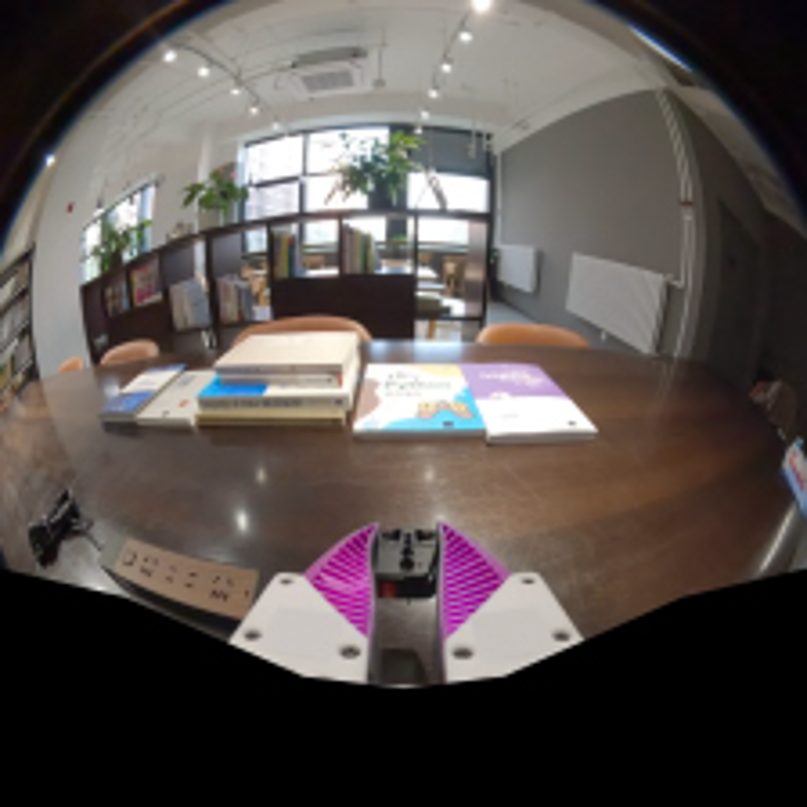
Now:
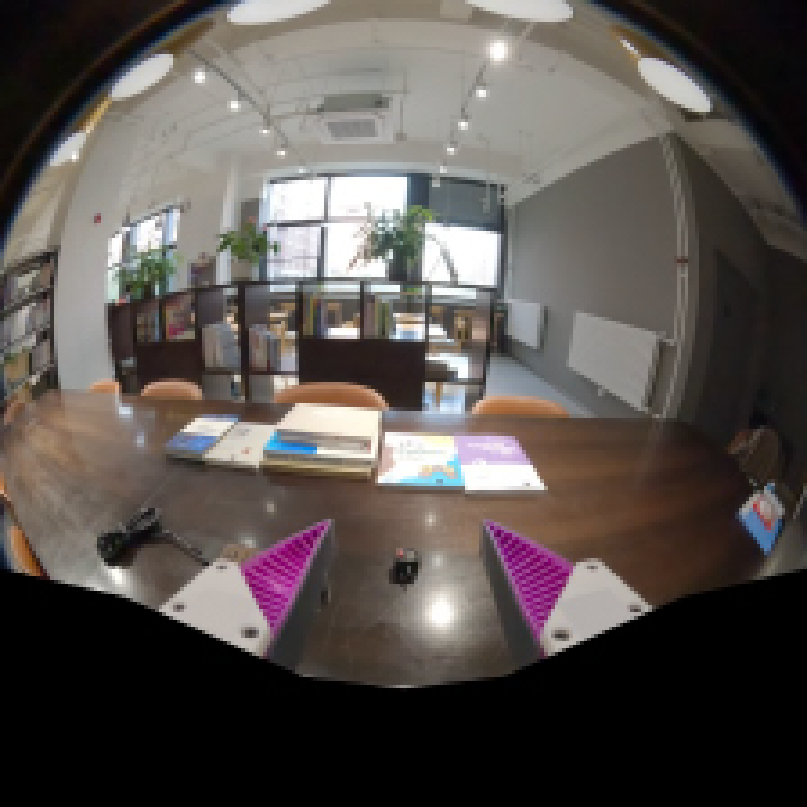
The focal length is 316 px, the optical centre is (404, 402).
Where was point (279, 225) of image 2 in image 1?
[255, 185]
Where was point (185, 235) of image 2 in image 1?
[160, 209]
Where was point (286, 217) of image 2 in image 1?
[263, 177]
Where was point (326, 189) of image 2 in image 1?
[303, 146]
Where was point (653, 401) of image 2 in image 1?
[662, 346]
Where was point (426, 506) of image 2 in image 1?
[430, 463]
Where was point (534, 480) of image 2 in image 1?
[580, 419]
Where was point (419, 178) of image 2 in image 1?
[401, 128]
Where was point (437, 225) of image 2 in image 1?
[421, 173]
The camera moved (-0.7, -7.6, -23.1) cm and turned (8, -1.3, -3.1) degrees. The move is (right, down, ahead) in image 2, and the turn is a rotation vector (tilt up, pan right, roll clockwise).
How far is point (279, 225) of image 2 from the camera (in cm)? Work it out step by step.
Match in image 1: (255, 185)
Lens distortion: too large to triangulate
Estimated depth ≈ 551.4 cm
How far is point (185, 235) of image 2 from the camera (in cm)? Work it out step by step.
Match in image 1: (160, 209)
Lens distortion: too large to triangulate
Estimated depth ≈ 485.1 cm
